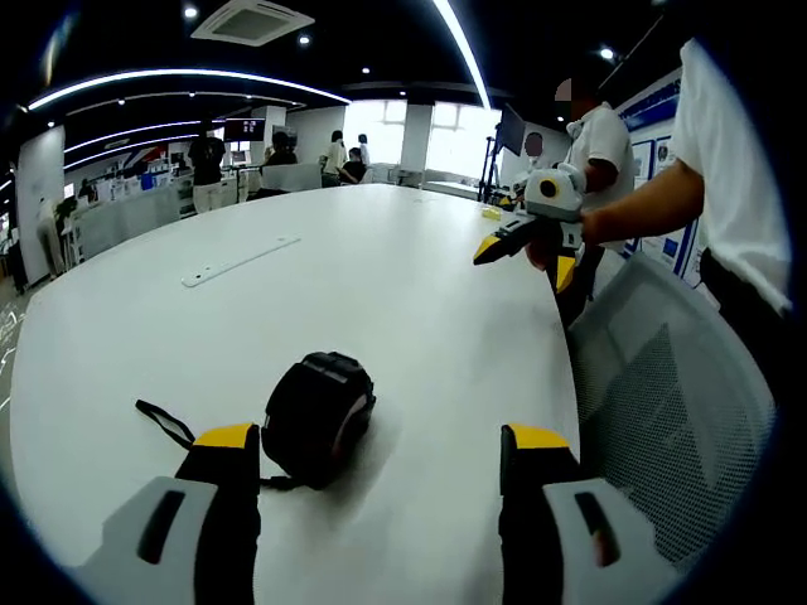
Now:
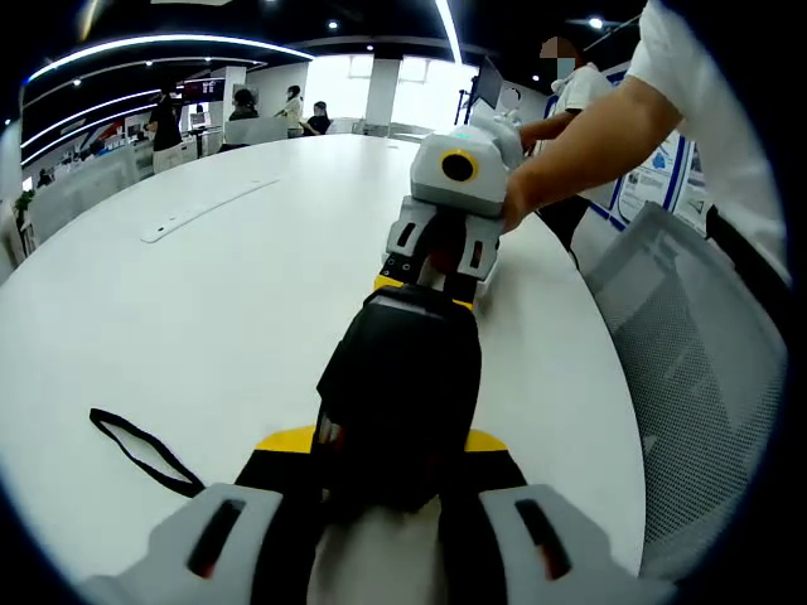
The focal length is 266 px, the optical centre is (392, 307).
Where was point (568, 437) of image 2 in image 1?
[493, 475]
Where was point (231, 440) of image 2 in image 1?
hidden
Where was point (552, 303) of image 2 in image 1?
[522, 358]
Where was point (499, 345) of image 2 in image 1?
[450, 394]
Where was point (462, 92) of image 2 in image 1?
[489, 139]
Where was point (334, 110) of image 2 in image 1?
[370, 156]
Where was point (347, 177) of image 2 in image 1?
[365, 236]
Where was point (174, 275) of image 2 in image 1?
[211, 317]
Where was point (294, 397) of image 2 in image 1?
hidden
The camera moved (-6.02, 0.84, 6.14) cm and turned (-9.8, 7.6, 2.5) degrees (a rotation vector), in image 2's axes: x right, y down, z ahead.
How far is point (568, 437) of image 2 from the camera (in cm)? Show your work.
In image 1: (493, 475)
Lens distortion: too large to triangulate
Depth ≈ 13.7 cm
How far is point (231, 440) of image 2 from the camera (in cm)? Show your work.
In image 1: hidden, so can't triangulate
Depth ≈ 11.0 cm
